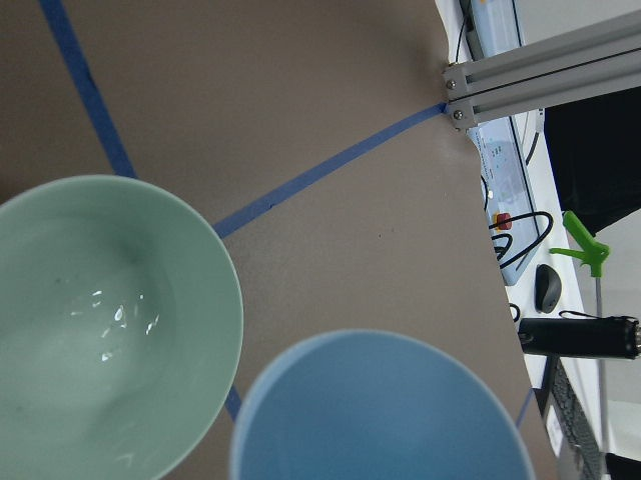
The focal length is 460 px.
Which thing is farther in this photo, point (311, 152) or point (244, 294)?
point (311, 152)

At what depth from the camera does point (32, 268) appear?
0.635 ft

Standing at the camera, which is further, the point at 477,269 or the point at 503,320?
the point at 503,320

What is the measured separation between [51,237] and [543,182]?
1065 millimetres

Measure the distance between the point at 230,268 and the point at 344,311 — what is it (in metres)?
0.15

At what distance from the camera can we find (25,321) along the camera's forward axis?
19.1 centimetres

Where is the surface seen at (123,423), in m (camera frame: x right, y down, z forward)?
(-0.087, 0.082, 0.204)

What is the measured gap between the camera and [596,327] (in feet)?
2.65

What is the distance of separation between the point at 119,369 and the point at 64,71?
141 millimetres

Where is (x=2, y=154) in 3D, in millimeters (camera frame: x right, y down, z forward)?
(-133, -35, 193)

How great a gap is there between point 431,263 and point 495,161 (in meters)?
0.41

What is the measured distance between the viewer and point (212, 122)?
27.4cm

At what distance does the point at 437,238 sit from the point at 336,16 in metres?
0.23

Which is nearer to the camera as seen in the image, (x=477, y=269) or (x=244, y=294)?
(x=244, y=294)

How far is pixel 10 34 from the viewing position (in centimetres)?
19.8

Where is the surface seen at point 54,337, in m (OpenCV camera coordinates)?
(-0.114, 0.043, 0.198)

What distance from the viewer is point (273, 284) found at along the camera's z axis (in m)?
0.30

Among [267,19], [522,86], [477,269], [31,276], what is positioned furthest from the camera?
[477,269]

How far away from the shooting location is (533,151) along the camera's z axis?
3.199ft

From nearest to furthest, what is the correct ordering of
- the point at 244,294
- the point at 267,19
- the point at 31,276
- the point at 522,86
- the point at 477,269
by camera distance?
the point at 31,276, the point at 244,294, the point at 267,19, the point at 522,86, the point at 477,269

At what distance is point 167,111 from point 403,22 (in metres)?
0.29

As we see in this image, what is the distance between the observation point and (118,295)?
219mm

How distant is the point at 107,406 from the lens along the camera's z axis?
8.19 inches
